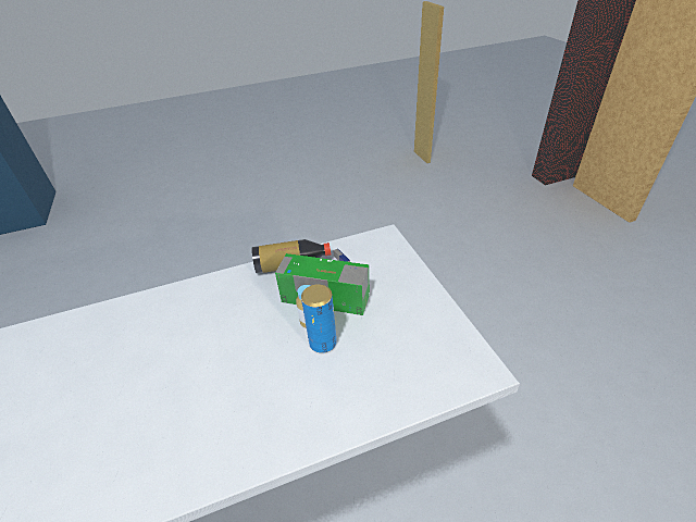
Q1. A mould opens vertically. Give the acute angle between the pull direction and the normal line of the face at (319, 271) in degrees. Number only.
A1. 0

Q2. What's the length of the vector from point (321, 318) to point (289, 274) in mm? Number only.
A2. 148

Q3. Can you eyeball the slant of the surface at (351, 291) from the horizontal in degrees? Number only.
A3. 90

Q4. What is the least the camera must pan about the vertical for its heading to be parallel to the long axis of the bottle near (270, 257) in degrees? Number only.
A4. 82

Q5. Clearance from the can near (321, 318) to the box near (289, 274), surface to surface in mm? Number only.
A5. 57

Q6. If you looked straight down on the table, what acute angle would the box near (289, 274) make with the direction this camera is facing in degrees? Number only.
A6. 73

